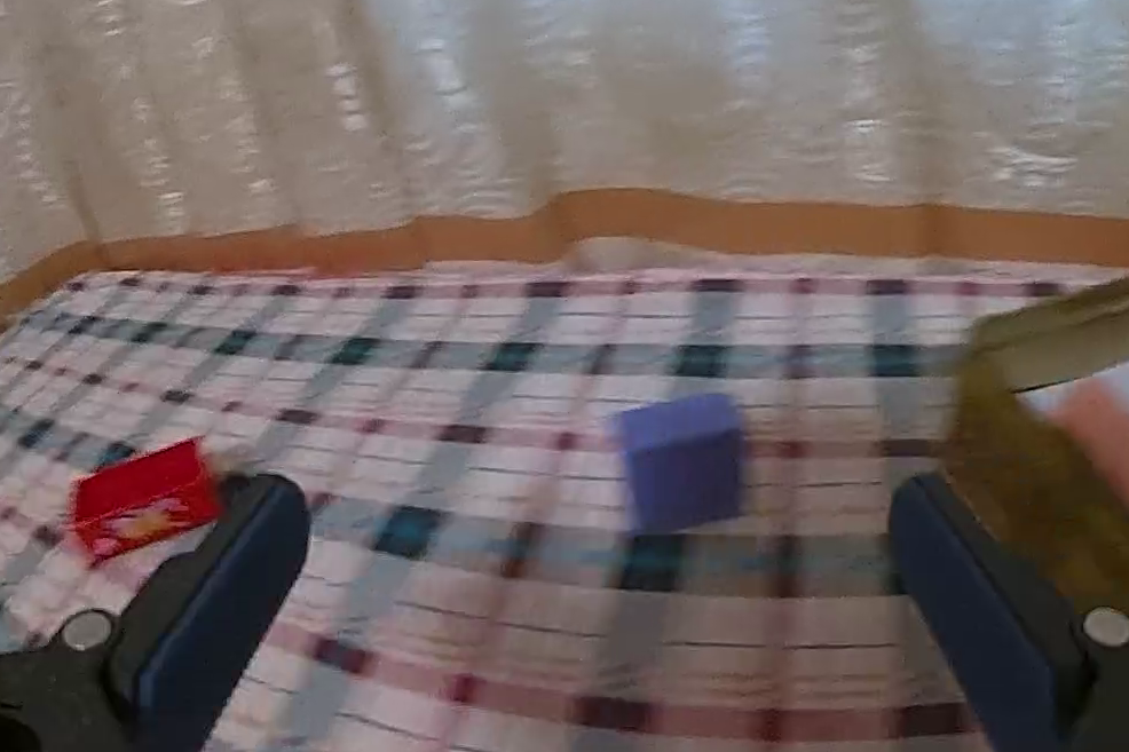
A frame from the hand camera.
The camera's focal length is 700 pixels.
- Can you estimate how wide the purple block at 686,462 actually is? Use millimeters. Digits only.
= 38
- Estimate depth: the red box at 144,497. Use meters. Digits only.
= 0.216
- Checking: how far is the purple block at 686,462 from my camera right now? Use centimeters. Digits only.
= 20.4
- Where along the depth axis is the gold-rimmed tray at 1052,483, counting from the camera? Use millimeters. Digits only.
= 155
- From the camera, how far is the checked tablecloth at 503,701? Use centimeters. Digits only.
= 16.5
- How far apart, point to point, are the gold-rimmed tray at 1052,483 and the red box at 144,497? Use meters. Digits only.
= 0.302
